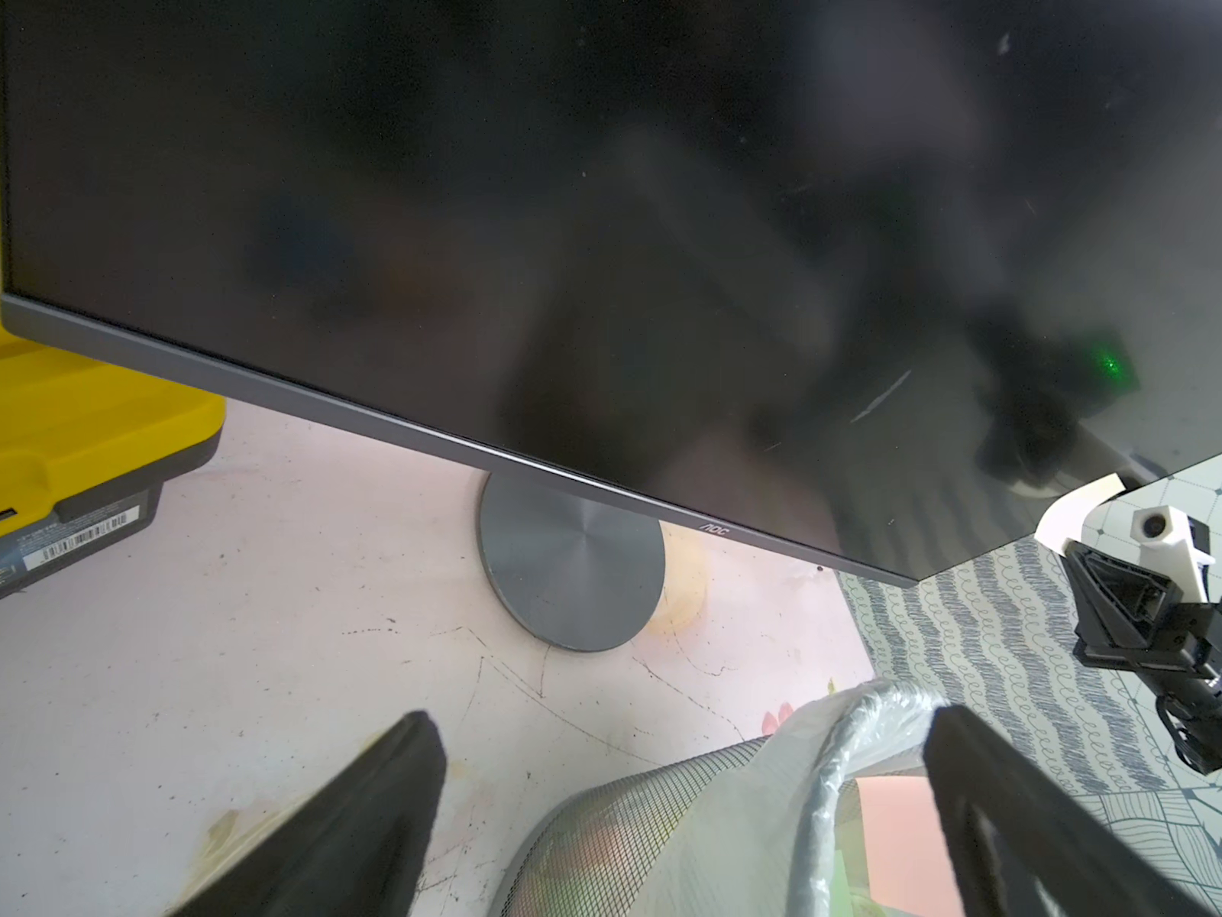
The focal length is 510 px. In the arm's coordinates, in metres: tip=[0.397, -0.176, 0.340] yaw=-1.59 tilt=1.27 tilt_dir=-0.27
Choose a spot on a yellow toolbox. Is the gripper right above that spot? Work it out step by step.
Yellow toolbox: pixel (77, 431)
Where the gripper would land: (325, 859)
Gap right in the image ≈ -0.148 m
Gap up in the image ≈ 0.095 m
Image right, in the arm's axes = (cos(yaw), sin(yaw)) = (cos(-1.59), sin(-1.59)) = (-0.019, -1.000)
Image up, in the arm's axes = (-sin(yaw), cos(yaw)) = (1.000, -0.019)
Move = gap right × image right + gap up × image up = -0.148 × (-0.019, -1.000) + 0.095 × (1.000, -0.019) = (0.098, 0.146) m
Target = tip + move = (0.397, -0.176) + (0.098, 0.146) = (0.495, -0.030) m
Distance to move = √(0.098² + 0.146²) = 0.176 m
Lined up (within 0.02 m)? 0.176 ≥ 0.02, so no
